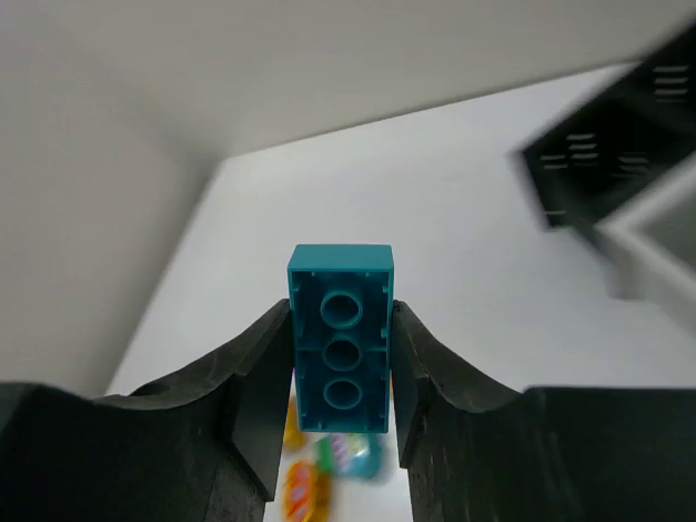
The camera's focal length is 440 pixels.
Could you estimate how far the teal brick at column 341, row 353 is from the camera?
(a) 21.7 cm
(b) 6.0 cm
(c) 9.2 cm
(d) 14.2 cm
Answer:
d
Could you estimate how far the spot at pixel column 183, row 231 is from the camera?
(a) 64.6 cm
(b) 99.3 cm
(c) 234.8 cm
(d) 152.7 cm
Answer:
b
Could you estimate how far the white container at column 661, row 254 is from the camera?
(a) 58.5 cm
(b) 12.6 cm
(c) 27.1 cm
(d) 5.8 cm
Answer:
c
